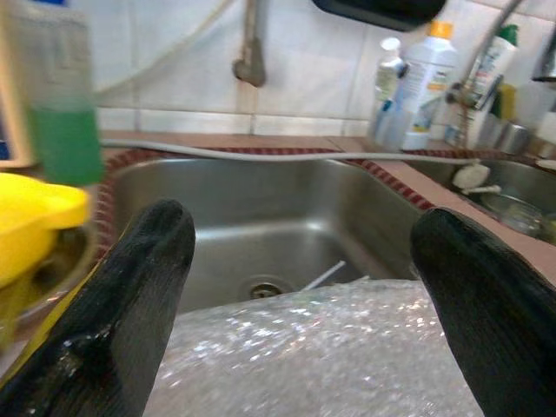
Question: Estimate how far from the lens the thin white stick at pixel (x=322, y=276) is. (Unit: inches) Leave out the unit.
Answer: 22.0

Question: How far apart, point to point, are point (x=515, y=360) and the thin white stick at pixel (x=322, y=276)? (Unit: inches) Leave out the unit.
Answer: 19.8

Question: Report the depth value at point (x=499, y=371). (Unit: inches) Leave out the unit.
Answer: 2.7

Question: What depth would a depth sensor at the camera report for point (x=515, y=360)? (Unit: inches) Leave out the unit.
Answer: 2.5

Question: Report the depth value at point (x=321, y=205). (Unit: inches) Leave out the unit.
Answer: 24.9

Question: Measure the straight-line distance from point (x=29, y=228) to point (x=273, y=168). (Unit: inches) Leave out the unit.
Answer: 15.1

